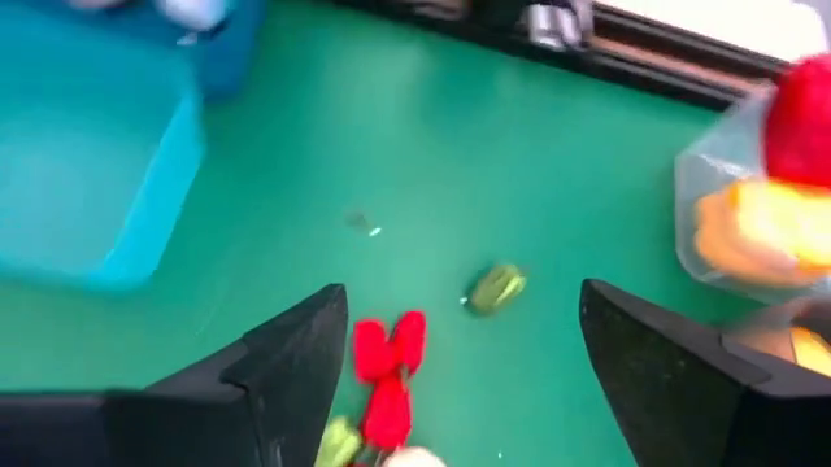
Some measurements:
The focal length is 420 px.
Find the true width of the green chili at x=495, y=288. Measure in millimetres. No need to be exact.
23 mm
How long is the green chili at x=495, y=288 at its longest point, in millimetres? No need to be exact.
39 mm
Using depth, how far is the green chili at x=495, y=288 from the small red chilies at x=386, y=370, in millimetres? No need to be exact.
89 mm
